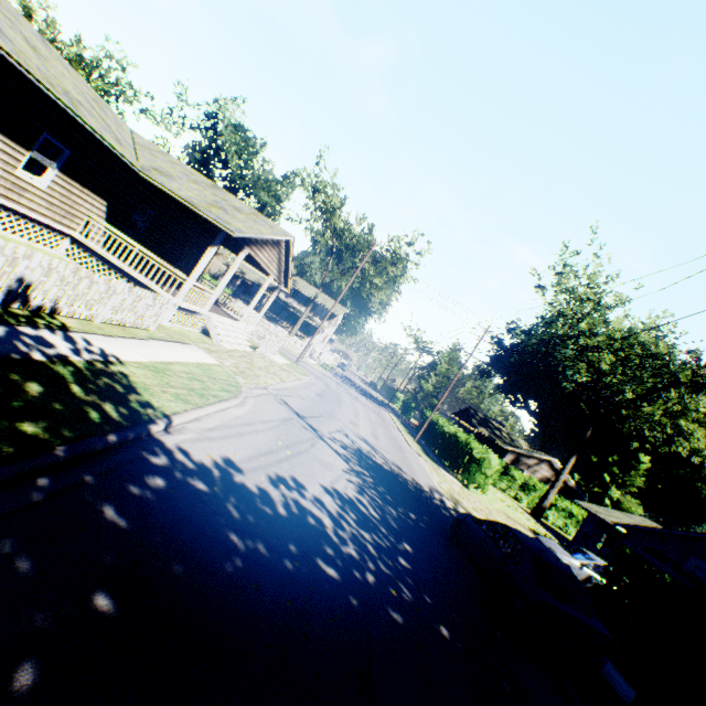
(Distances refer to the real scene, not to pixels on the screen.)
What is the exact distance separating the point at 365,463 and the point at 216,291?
33.4ft

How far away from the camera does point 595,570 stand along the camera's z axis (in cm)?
1508

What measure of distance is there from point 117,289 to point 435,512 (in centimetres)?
1226

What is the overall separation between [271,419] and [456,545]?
21.9 ft

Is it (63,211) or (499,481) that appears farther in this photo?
(499,481)

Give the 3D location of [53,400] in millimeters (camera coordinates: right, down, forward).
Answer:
(-4246, 680, 5004)

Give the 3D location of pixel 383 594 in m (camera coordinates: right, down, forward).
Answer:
(0.50, 3.96, 5.80)

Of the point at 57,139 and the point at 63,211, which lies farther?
the point at 63,211

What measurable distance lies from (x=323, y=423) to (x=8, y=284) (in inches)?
426

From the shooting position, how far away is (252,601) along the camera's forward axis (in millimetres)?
4016

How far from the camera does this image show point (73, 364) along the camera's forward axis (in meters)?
6.32

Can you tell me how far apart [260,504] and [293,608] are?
2003mm

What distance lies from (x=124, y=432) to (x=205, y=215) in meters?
10.4

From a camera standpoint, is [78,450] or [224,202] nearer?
[78,450]

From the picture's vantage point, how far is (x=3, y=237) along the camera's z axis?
11.5 metres

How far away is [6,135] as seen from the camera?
10211 mm

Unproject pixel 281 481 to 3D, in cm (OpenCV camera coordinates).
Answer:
(-149, 269, 738)

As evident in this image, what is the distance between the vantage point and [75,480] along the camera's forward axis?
410 centimetres

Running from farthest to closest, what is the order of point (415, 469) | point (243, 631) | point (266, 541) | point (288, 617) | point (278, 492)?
point (415, 469) → point (278, 492) → point (266, 541) → point (288, 617) → point (243, 631)

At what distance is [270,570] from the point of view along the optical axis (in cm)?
467

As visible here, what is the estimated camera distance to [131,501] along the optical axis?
4.32m

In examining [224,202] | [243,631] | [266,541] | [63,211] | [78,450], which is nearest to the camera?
[243,631]

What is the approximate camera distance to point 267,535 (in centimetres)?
534
